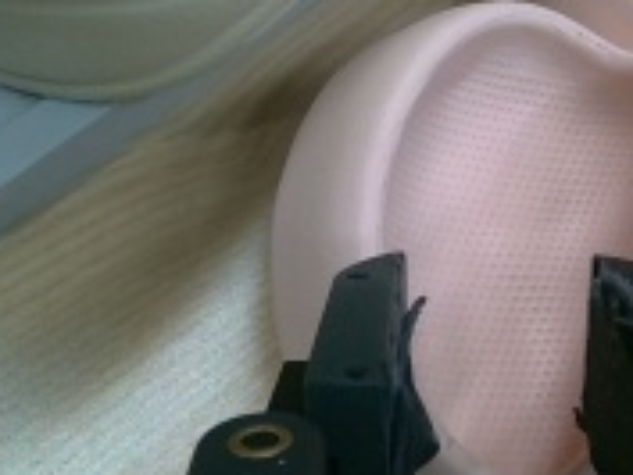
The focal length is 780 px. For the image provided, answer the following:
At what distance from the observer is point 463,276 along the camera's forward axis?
13.5cm

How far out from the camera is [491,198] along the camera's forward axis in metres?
0.138

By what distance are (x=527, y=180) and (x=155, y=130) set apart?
75mm

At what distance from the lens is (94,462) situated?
0.443ft

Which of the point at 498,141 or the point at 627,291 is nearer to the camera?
the point at 627,291

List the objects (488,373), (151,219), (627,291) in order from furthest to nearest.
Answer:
(151,219) → (488,373) → (627,291)

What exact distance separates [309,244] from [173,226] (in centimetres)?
4.6

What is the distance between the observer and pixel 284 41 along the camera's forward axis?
6.98 inches

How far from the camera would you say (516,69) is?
0.428 ft

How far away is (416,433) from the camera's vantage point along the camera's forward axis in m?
0.087

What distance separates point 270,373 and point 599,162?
71mm

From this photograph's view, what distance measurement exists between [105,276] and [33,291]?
1.2 cm

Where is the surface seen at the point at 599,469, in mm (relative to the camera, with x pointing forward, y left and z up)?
(91, -35, -29)

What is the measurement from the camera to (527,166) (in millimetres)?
138

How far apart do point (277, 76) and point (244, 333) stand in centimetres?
5.8

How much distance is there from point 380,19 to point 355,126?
0.267 ft

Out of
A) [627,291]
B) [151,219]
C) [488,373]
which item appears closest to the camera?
[627,291]

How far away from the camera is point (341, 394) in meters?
0.074

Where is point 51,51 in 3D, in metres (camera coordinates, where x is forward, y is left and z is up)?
(0.136, 0.042, 0.030)

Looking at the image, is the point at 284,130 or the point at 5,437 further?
the point at 284,130

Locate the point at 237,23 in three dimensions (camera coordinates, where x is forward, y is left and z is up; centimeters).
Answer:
(13.9, 1.3, 3.6)

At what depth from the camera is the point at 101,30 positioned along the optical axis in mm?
131

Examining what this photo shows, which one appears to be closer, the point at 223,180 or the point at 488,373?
the point at 488,373
